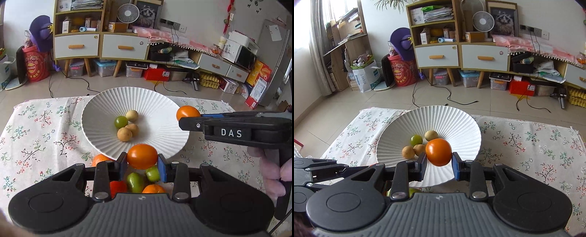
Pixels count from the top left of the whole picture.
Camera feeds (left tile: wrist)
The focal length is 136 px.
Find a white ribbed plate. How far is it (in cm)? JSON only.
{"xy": [164, 116], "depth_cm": 29.5}
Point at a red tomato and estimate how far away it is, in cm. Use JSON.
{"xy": [118, 188], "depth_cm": 16.6}
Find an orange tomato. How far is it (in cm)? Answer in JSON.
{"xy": [142, 157], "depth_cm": 13.9}
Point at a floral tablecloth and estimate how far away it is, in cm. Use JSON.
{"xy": [36, 138], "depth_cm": 21.5}
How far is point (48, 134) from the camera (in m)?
0.230
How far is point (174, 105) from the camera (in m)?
0.302
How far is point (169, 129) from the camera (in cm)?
26.8
